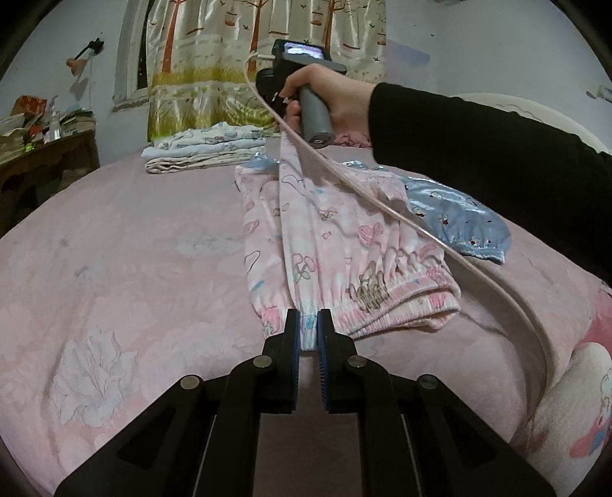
The camera is separated from the spot at (340, 353) by 8.7 centimeters.
Between the spot at (340, 353) and the spot at (302, 73), the distance is 26.2 centimeters.
Between the spot at (482, 128) and the spot at (172, 276), the lens is nearest to the spot at (482, 128).
Of the spot at (289, 77) and the spot at (210, 169), the one farther from the camera is the spot at (210, 169).
The spot at (302, 73) is at a depth of 19.9 centimeters.
